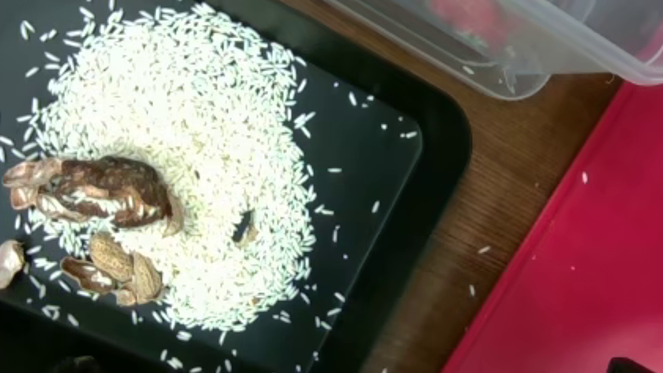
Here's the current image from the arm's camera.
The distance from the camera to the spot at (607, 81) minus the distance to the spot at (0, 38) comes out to 36 mm.
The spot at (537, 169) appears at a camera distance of 267 mm.
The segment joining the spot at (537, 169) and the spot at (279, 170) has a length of 136 mm.
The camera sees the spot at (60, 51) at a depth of 233 mm.
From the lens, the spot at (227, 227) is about 247 mm away.
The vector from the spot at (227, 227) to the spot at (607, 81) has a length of 211 mm.
